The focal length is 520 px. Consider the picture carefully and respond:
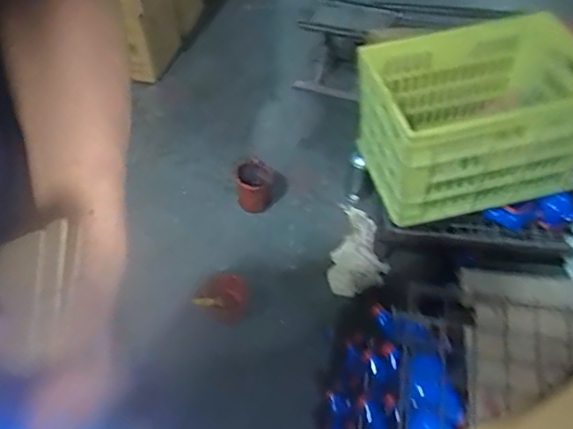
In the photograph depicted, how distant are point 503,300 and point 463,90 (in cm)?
75.6

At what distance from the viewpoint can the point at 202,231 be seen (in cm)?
150.3

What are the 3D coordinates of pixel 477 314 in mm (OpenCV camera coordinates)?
(289, 151, 781)

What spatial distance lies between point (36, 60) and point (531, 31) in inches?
47.12

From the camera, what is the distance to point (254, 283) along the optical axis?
133.2 cm

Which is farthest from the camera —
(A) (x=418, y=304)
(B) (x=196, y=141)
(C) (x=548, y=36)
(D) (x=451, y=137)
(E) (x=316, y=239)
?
(B) (x=196, y=141)

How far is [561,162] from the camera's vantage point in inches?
46.59

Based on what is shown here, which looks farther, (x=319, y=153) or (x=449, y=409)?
(x=319, y=153)

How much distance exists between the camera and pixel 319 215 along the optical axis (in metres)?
1.51

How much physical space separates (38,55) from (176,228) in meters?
1.25

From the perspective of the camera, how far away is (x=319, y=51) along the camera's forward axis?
1878mm

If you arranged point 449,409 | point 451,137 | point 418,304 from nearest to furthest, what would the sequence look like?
point 449,409, point 418,304, point 451,137

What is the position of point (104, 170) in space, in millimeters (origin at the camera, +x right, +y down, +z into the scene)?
(-115, -28, 330)

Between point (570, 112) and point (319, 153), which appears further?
point (319, 153)

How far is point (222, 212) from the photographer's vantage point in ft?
5.06

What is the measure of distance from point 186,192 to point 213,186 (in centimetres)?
8.8

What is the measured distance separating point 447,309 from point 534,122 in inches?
19.73

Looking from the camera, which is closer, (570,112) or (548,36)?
(570,112)

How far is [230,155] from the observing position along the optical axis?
66.94 inches

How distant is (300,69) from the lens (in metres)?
1.93

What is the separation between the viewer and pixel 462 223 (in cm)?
134.4

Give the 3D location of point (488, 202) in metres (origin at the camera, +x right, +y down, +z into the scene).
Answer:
(0.477, -0.028, 1.230)

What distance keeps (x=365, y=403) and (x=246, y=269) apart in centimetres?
61.5
